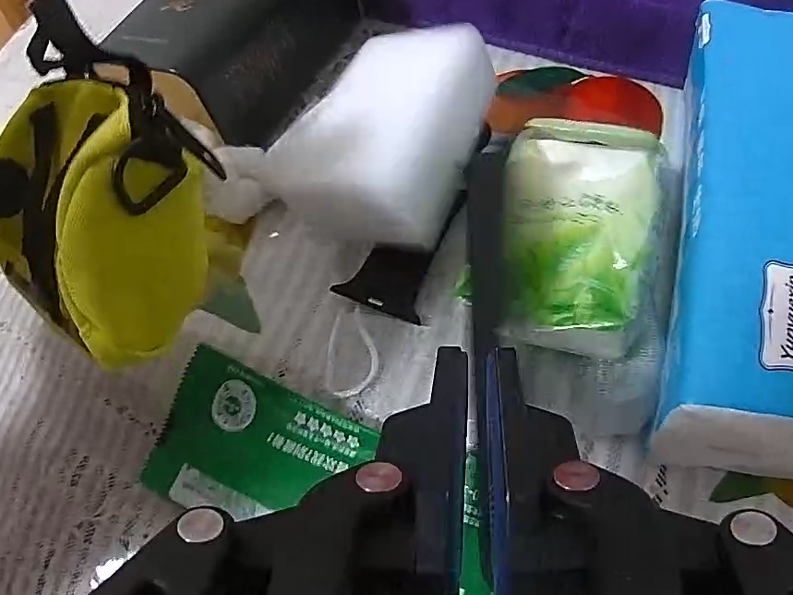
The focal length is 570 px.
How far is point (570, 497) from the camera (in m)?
0.075
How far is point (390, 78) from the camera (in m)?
0.196
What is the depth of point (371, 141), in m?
0.183
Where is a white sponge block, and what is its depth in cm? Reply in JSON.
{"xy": [374, 160], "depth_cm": 17.9}
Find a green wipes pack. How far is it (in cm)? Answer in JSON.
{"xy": [246, 447], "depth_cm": 15.8}
